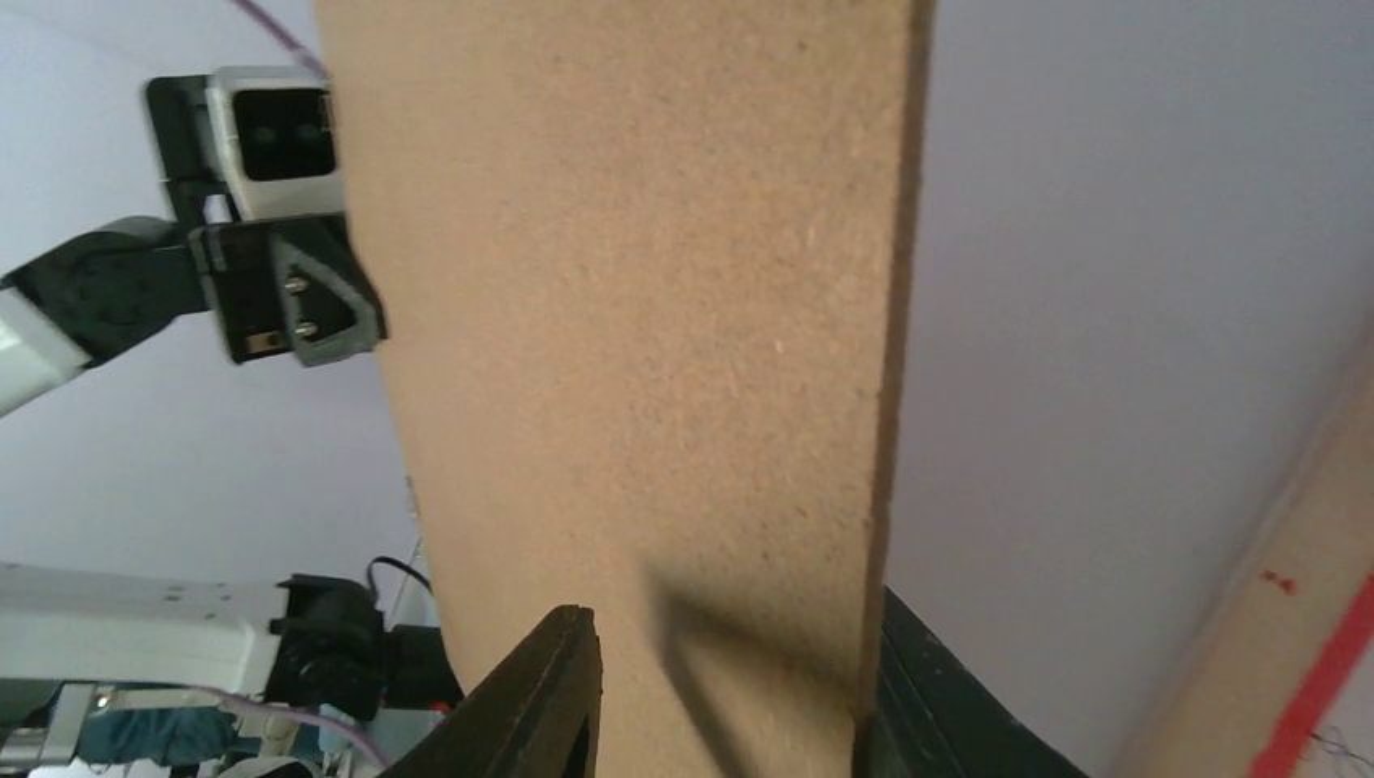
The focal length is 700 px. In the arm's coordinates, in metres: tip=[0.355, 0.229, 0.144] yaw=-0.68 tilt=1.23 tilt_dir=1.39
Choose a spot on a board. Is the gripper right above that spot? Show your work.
Board: at (674, 316)
Going straight down, the gripper lands at: (716, 644)
Gap right in the image: about 0.021 m (as if seen from straight overhead; perspective puts the point's pixel left of the landing spot)
Gap up in the image: about 0.033 m
Image right, in the arm's axes = (cos(yaw), sin(yaw)) = (cos(-0.68), sin(-0.68)) = (0.778, -0.629)
Image up, in the arm's axes = (-sin(yaw), cos(yaw)) = (0.629, 0.778)
Move = gap right * image right + gap up * image up = 0.021 * (0.778, -0.629) + 0.033 * (0.629, 0.778) = (0.037, 0.012) m
Target = tip + move = (0.355, 0.229) + (0.037, 0.012) = (0.392, 0.241) m
Distance to move = sqrt(0.037^2 + 0.012^2) = 0.039 m
Lined up (within 0.02 m)? 0.039 >= 0.02, so no
